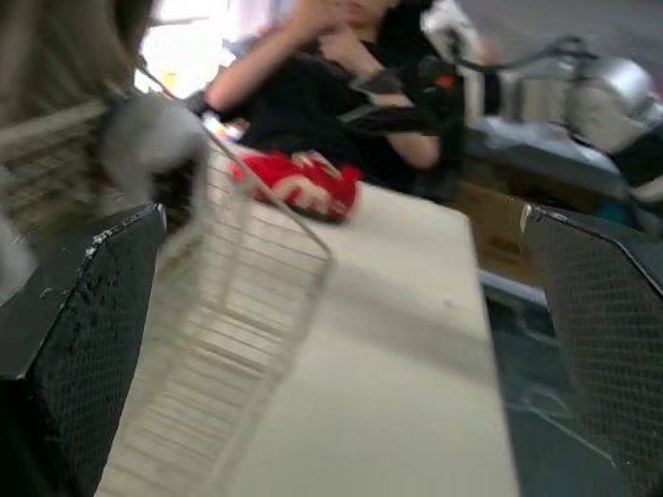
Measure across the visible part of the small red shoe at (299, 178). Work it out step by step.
Actual size ≈ 7.1 cm
Opposite edges: (289, 207), (310, 152)
Apparent size = sqrt((310 - 289)^2 + (207 - 152)^2) = 59 px
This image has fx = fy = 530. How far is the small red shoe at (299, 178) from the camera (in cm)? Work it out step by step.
Distance from the camera = focal length * actual size / apparent size = 530 * 7.1 / 59 = 63.8 cm
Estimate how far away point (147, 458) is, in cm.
29.7
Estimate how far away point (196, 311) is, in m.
0.41
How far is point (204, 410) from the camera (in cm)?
33.9
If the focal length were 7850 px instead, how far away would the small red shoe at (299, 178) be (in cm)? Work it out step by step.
Distance from the camera = focal length * actual size / apparent size = 7850 * 7.1 / 59 = 944.7 cm
